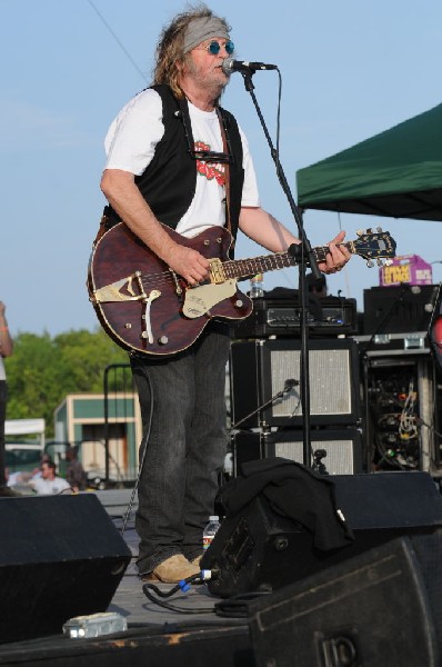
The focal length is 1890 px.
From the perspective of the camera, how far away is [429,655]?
368 centimetres

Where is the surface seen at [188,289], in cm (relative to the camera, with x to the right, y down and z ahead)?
(-13, -17, 734)

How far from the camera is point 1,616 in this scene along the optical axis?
4865 millimetres

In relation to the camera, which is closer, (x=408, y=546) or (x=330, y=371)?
(x=408, y=546)

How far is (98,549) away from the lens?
17.0ft

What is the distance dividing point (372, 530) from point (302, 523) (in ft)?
0.96

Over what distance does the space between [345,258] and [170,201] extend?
899 millimetres

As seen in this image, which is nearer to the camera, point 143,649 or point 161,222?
point 143,649

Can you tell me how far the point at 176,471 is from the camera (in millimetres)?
7367

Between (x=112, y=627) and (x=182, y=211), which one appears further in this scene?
(x=182, y=211)

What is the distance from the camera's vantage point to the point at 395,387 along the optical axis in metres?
14.9

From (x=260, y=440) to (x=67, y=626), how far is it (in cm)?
737

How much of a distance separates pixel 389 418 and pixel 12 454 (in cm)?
3910

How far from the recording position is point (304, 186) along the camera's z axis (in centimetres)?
1084

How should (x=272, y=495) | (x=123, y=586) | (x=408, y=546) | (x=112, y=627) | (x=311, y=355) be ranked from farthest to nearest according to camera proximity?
(x=311, y=355) → (x=123, y=586) → (x=272, y=495) → (x=112, y=627) → (x=408, y=546)

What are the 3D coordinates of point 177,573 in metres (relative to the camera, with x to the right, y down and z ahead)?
(-0.16, 0.89, 7.05)

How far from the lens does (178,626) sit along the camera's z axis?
185 inches

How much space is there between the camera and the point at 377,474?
20.7ft

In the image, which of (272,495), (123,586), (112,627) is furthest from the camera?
(123,586)

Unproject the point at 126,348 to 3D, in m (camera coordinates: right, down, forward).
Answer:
(-0.36, 0.06, 7.25)

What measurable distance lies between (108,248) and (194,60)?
826 millimetres

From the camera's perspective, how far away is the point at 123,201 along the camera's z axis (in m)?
7.15

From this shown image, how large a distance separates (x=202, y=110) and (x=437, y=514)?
2158 millimetres
